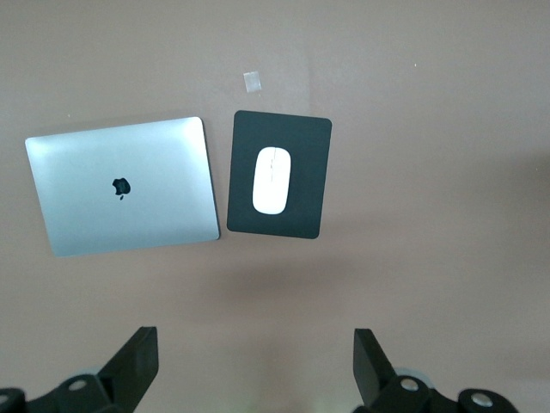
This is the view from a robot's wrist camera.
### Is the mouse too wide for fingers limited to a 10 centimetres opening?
No.

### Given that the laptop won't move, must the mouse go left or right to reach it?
left

